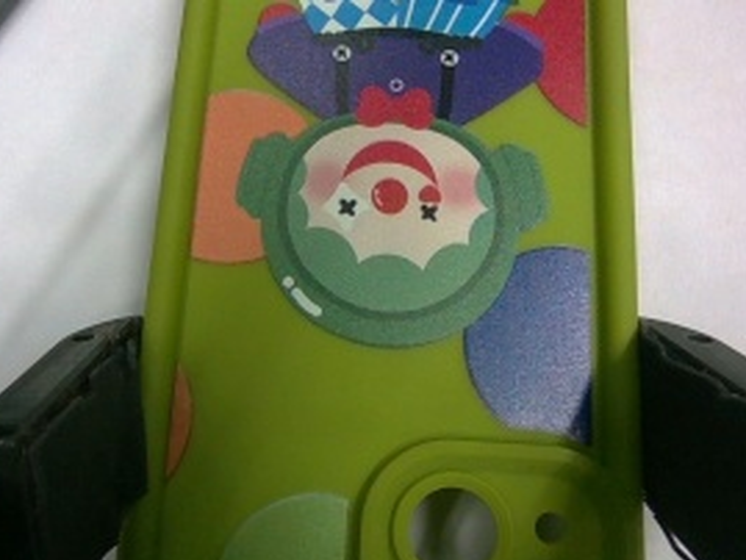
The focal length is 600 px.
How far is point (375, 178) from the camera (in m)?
0.089
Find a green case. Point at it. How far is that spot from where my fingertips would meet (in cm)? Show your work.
Where the fingertips would meet: pixel (375, 373), depth ≈ 11.4 cm
Green case: pixel (386, 517), depth ≈ 7.9 cm
Forward = object depth - fingertip depth = 7.9 - 11.4 = -3.5 cm
Right of the fingertips ≈ -0.1 cm
Down from the fingertips ≈ 1.7 cm
Total distance = sqrt(forward^2 + right^2 + down^2) = sqrt((-3.5)^2 + (-0.1)^2 + 1.7^2) = 3.9 cm
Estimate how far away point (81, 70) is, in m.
0.124
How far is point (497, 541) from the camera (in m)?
0.078
